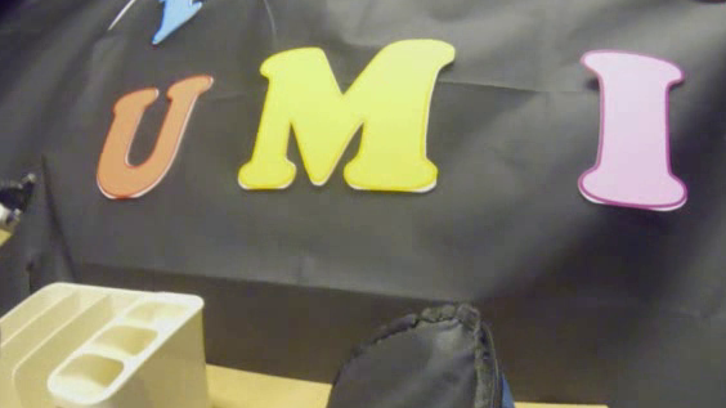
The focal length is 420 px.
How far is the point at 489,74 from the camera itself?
0.645m

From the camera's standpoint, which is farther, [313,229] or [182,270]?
[182,270]

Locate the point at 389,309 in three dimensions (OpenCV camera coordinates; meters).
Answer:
(0.040, 0.180, 0.627)

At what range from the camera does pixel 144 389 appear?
345 mm

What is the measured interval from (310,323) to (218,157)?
0.410m

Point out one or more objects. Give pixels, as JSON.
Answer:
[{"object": "bookshelf", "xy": [102, 372]}]

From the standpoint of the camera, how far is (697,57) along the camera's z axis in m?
0.516

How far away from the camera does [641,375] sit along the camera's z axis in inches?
19.24

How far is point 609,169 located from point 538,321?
0.277m

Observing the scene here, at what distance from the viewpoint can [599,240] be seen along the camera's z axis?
53.2cm

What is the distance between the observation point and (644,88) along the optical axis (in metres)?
0.526

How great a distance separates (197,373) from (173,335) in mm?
88

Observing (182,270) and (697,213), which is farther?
(182,270)

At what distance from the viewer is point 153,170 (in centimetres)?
84.6

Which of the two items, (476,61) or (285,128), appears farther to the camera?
(285,128)

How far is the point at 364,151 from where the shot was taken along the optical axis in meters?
0.690

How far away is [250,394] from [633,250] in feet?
2.127

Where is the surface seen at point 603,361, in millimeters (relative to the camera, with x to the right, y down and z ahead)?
(361, 254, 520)
